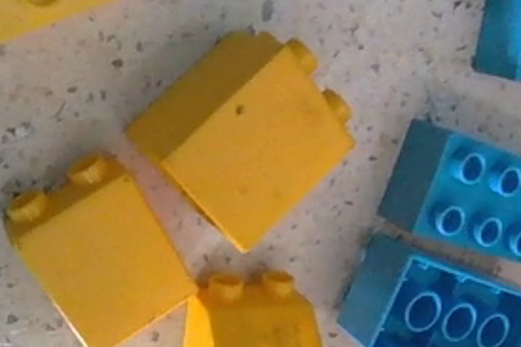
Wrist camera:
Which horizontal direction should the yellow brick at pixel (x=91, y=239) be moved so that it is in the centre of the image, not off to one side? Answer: Right
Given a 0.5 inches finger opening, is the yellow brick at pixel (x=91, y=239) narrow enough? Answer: No
